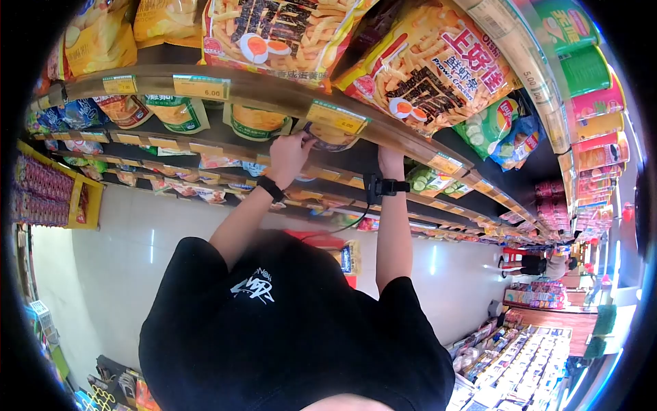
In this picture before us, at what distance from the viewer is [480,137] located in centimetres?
34.3

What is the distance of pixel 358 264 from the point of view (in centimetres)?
99.8

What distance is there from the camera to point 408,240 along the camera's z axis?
1.385 feet

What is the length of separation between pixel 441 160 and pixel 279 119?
32.2 cm

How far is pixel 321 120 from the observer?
28.4 cm

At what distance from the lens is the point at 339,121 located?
11.09 inches

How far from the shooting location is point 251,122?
37.6 cm

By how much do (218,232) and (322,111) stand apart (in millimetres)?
286

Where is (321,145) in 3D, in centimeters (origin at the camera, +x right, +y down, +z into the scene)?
(-2.2, -14.6, 46.9)

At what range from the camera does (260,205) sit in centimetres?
38.3

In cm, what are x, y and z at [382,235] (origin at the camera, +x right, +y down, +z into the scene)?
(10.7, 5.6, 43.6)

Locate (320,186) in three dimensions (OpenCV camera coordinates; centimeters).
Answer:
(-4.6, -9.8, 89.9)

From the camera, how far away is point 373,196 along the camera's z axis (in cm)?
46.7

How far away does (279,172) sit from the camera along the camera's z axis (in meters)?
0.385
